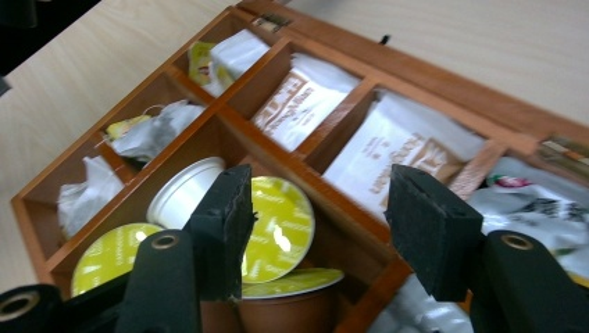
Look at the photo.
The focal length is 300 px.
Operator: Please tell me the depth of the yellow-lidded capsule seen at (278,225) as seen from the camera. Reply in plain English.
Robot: 143 mm or so.
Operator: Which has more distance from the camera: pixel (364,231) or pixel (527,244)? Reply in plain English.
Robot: Pixel (364,231), I'd say.
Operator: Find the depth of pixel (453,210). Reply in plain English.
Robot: Roughly 67 mm.
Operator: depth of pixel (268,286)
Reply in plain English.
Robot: Estimated at 125 mm.
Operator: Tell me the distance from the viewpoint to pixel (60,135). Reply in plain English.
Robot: 284 mm or so.
